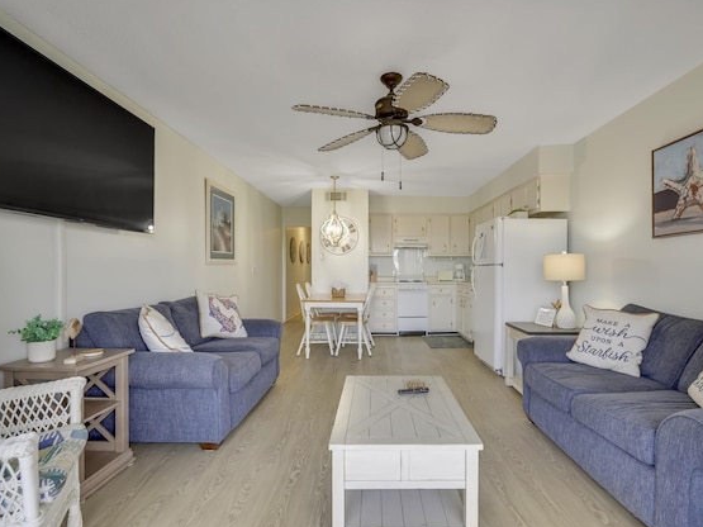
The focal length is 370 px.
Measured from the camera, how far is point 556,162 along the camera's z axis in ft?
12.3

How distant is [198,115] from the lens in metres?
3.14

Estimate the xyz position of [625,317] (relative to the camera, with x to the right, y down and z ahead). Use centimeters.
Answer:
(187, 37, 245)

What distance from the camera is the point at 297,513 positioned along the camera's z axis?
177cm

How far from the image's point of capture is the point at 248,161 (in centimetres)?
445

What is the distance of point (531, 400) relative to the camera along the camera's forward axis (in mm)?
2641

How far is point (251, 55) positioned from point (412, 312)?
4.84 m

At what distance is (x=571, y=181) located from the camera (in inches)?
148

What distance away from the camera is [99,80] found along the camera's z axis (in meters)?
2.58

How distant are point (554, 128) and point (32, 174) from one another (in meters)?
3.76

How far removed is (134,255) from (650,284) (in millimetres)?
3931

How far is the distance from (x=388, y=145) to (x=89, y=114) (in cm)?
182

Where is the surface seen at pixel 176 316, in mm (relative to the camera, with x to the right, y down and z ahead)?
(-1428, 433, 3167)

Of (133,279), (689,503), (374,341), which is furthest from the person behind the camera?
(374,341)

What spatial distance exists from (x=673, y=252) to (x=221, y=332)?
3628 millimetres

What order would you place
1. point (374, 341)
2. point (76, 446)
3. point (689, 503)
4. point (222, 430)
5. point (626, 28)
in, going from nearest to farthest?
point (689, 503)
point (76, 446)
point (626, 28)
point (222, 430)
point (374, 341)

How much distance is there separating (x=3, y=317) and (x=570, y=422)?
10.1ft

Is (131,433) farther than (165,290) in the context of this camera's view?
No

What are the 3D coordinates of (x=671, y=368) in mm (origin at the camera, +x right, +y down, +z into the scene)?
(1880, 612, 2092)

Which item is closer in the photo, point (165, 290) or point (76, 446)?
point (76, 446)

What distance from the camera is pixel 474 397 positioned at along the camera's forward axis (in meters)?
3.26

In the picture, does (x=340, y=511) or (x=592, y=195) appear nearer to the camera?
(x=340, y=511)

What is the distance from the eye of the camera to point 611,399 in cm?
186
